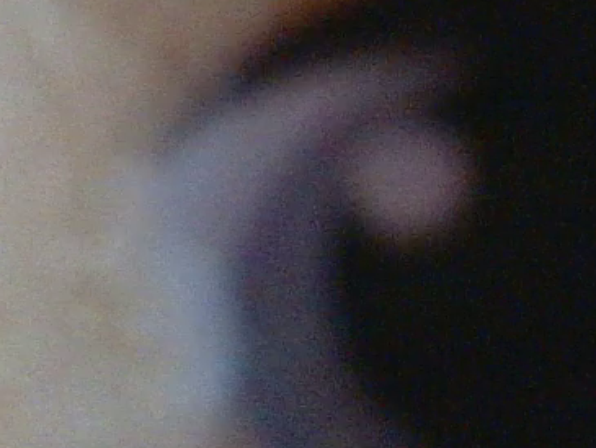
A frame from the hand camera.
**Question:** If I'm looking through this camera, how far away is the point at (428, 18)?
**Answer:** Roughly 83 mm.

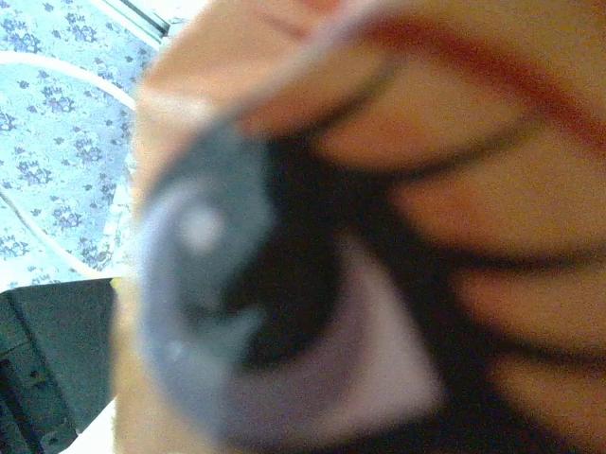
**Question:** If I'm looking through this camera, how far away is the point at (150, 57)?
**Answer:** Roughly 666 mm.

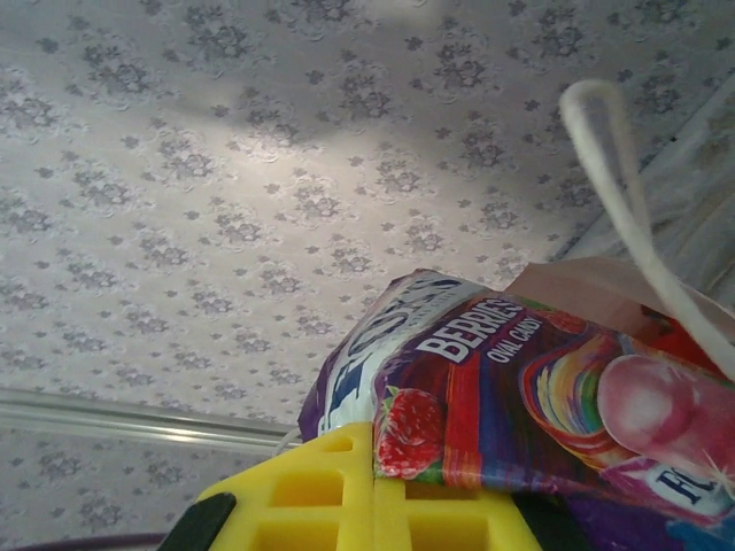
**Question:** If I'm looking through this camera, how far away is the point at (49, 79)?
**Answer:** Roughly 358 mm.

